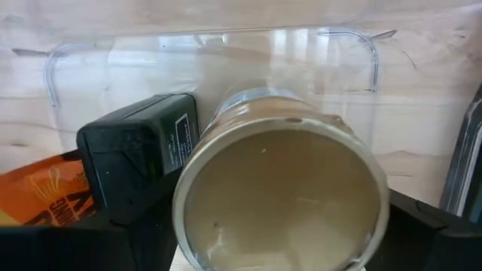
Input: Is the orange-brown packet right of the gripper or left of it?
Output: left
